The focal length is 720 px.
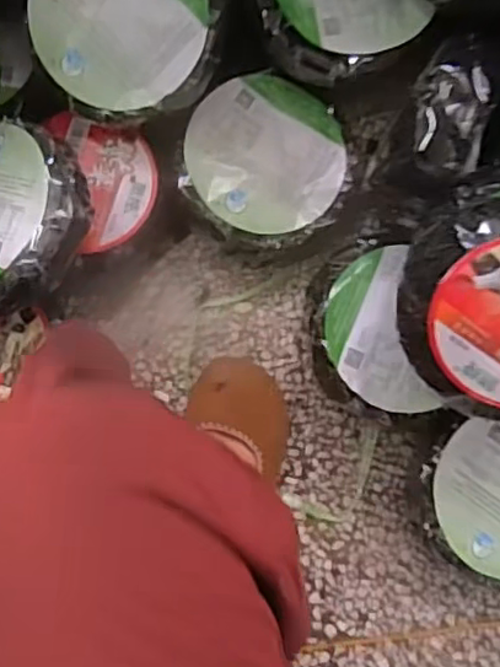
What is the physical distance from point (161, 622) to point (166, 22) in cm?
50.6

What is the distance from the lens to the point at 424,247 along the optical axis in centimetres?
58.1

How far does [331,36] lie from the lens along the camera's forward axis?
2.109ft

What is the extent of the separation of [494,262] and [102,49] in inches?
14.56

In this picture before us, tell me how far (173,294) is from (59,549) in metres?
0.50

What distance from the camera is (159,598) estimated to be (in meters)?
0.26

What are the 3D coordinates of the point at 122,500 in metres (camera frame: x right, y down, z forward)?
(-0.047, 0.061, 0.262)

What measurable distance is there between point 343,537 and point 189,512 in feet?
1.54

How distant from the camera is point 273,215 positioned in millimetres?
678

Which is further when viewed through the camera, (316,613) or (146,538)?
(316,613)

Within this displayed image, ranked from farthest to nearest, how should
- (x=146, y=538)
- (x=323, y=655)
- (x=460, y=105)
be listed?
1. (x=323, y=655)
2. (x=460, y=105)
3. (x=146, y=538)

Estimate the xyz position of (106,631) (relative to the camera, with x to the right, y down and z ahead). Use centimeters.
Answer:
(-5.0, 10.2, 24.7)

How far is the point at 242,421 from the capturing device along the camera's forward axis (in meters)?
0.67

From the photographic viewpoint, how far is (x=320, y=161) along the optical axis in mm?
696

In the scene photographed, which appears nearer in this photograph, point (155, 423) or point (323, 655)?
point (155, 423)

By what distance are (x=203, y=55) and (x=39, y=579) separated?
49.0cm

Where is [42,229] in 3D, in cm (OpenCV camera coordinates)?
(-16.9, -8.4, 57.3)

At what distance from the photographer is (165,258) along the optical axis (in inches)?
28.89

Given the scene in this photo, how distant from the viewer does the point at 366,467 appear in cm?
72.6

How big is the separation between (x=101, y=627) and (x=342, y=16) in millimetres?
564

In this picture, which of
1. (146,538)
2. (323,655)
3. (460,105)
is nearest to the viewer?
(146,538)

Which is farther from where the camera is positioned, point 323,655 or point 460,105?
point 323,655

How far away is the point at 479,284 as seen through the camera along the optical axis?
0.54m
